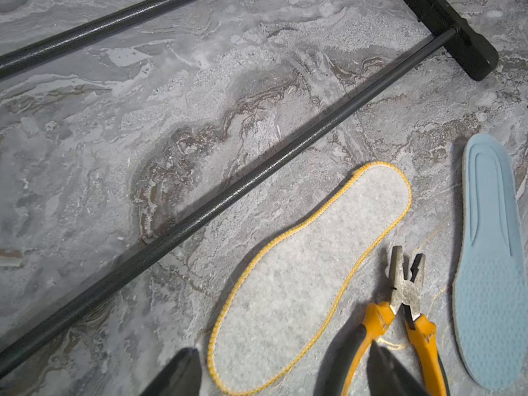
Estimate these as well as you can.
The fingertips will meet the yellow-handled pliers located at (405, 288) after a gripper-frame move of 105 mm to the right, 80 mm down and 123 mm forward.
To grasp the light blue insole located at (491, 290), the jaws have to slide right.
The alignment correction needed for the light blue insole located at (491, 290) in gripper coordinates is 203 mm to the right and 104 mm down.
